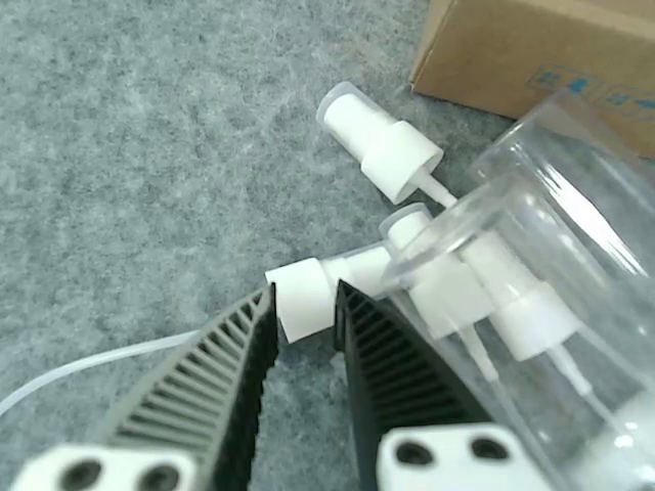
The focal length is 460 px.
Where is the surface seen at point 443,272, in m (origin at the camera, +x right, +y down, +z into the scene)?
(0.036, 0.007, 0.146)

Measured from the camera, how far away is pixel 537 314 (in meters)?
0.15

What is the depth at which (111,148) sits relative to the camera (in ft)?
0.56

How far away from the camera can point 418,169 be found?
0.503 feet

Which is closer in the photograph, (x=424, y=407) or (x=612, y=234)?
(x=424, y=407)

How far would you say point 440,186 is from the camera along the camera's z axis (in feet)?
0.51

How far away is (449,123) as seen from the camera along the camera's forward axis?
179 millimetres

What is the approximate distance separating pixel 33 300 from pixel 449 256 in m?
0.14

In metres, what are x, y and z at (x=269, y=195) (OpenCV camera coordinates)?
(-0.022, -0.020, 0.170)

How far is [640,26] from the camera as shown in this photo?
12.1 centimetres

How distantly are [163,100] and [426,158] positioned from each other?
0.10 meters

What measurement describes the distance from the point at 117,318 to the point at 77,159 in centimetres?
6.1

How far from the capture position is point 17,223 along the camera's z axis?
0.546 feet

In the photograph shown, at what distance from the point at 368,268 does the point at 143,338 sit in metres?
0.08

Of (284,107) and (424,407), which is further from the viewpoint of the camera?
(284,107)

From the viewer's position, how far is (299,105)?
0.18 m

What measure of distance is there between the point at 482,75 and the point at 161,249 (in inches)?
5.02

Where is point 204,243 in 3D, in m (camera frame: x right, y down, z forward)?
(-0.045, -0.002, 0.166)

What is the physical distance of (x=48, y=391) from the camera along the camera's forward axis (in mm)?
156

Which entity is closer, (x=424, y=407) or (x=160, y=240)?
(x=424, y=407)
